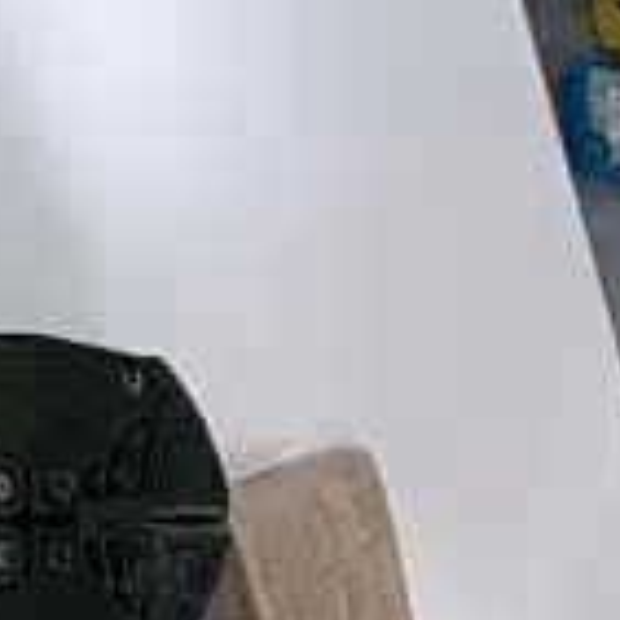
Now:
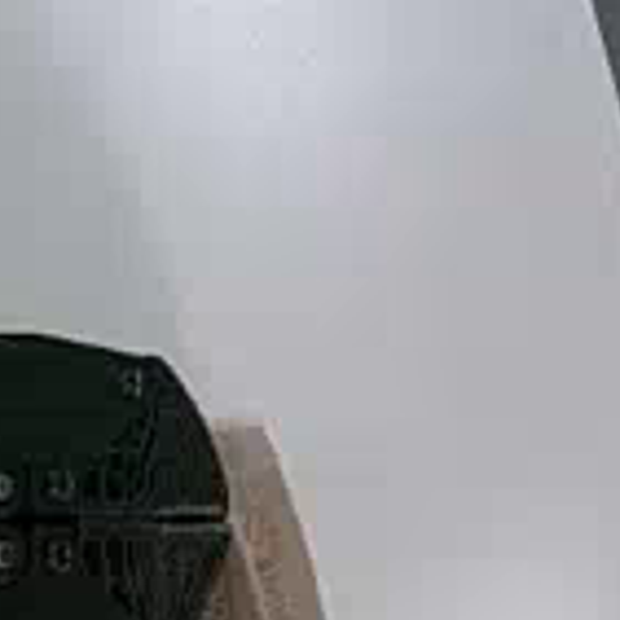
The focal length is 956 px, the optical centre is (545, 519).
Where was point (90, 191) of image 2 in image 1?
[285, 293]
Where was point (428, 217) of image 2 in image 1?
[474, 301]
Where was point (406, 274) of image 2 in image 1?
[462, 342]
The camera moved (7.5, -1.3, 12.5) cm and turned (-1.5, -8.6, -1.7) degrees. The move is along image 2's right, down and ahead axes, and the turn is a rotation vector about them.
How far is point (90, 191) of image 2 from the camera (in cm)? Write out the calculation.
Match in image 1: (285, 293)
Lens distortion: small
Corrected for the turn = (285, 293) rotated by (1.5, 8.6, 1.7) degrees = (440, 268)
Shift in x = 440 − 90 = 350 px
Pixels from centre = 440 − 545 = -105 px
Depth = (focal length × move right − pixels from centre × move ahead) / shift = (956 × 7.5 − (-105) × 12.5) / 350 = (7170 − (-1312.5)) / 350 = 8482.5 / 350 = 24.2 cm
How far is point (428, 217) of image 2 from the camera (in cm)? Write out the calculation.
Match in image 1: (474, 301)
Lens distortion: small
Corrected for the turn = (474, 301) rotated by (1.5, 8.6, 1.7) degrees = (625, 274)
Shift in x = 625 − 428 = 197 px
Pixels from centre = 625 − 545 = 80 px
Depth = (focal length × move right − pixels from centre × move ahead) / shift = (956 × 7.5 − 80 × 12.5) / 197 = (7170 − 1000) / 197 = 6170 / 197 = 31.3 cm
